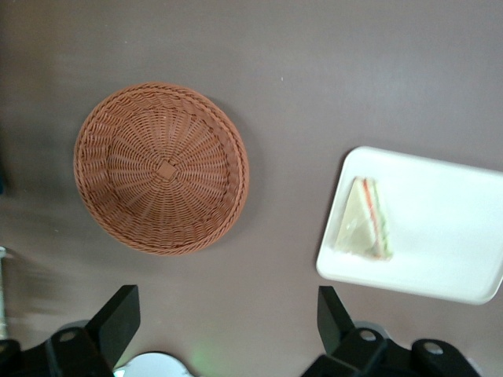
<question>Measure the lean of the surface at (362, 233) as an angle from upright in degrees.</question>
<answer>4</answer>
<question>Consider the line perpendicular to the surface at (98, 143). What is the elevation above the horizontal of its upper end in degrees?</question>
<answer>35</answer>
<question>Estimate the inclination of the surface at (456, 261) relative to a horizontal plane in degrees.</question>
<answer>0</answer>
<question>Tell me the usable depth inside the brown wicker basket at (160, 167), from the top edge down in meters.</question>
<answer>0.04</answer>
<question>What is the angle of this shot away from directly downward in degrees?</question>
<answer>15</answer>
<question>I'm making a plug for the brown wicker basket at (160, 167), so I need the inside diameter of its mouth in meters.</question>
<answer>0.28</answer>
